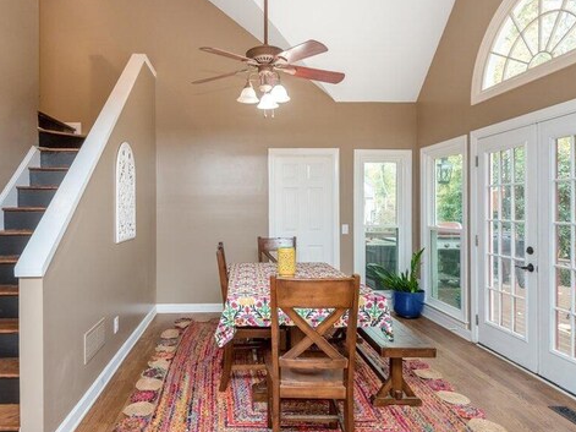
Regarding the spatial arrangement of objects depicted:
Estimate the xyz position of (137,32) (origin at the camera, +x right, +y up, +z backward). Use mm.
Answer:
(-1943, 2359, -4624)

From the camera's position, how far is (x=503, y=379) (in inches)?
124

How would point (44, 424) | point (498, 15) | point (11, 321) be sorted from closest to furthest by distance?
point (44, 424), point (11, 321), point (498, 15)

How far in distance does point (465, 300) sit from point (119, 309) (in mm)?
3428

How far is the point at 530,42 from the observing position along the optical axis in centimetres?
325

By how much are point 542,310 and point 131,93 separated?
399 centimetres

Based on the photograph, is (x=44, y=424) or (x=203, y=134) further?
(x=203, y=134)

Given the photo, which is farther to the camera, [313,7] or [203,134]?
[203,134]

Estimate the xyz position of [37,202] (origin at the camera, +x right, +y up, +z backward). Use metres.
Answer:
(-2.42, 0.13, -3.41)

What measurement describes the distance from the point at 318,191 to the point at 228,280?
240cm

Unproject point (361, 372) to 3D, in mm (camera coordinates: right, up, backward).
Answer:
(592, -1296, -3205)

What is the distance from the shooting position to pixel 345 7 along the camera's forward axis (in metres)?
3.99

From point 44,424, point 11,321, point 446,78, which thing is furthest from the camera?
point 446,78

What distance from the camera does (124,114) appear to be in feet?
10.8

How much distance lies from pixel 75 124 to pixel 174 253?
208cm

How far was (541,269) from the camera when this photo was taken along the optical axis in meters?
3.14

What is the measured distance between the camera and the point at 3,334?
7.52 feet

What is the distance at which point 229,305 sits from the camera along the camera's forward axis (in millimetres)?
2383

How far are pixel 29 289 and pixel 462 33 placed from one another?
14.6 feet

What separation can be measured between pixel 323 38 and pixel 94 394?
161 inches

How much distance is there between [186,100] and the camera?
4724 millimetres

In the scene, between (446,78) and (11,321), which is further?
(446,78)

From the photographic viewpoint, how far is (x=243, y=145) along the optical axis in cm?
486
